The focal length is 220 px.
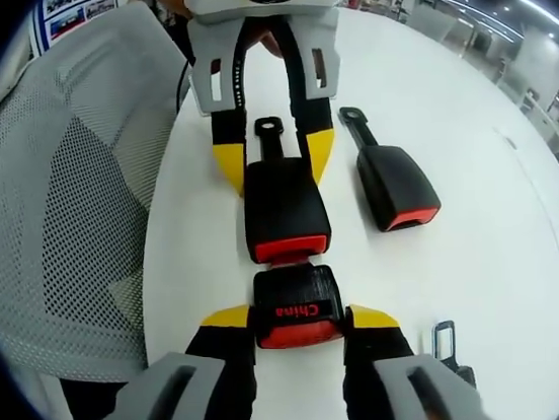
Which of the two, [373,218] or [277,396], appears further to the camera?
[373,218]

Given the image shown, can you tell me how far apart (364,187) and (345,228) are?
0.042 meters

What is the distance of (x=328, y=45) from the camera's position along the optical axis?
0.362 feet

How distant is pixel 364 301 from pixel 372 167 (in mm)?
104

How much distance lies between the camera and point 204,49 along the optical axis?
0.331 feet

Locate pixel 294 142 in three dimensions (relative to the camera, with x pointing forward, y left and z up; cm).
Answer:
(20.4, -1.4, 6.6)

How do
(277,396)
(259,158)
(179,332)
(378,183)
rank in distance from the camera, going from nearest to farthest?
(277,396) → (179,332) → (378,183) → (259,158)

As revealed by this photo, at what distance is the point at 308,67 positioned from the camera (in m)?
0.120

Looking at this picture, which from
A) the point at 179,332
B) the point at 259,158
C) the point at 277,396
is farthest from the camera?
the point at 259,158

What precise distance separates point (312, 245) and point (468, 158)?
27.0cm

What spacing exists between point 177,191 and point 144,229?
0.048 m

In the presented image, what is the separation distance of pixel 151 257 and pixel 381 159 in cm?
20.7

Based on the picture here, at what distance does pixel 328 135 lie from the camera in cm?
15.2

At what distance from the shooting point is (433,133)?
0.735ft

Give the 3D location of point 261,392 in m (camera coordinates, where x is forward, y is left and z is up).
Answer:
(0.101, 0.013, -0.116)

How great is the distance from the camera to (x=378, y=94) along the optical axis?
25.5 centimetres

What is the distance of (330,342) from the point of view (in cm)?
11.9

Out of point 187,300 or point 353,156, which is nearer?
point 187,300

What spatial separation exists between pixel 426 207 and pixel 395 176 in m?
0.036

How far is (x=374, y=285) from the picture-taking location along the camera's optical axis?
0.139m

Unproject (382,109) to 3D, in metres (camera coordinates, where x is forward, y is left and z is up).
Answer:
(0.238, -0.133, 0.135)

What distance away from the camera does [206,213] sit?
6.71 inches

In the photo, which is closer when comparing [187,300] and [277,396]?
[277,396]
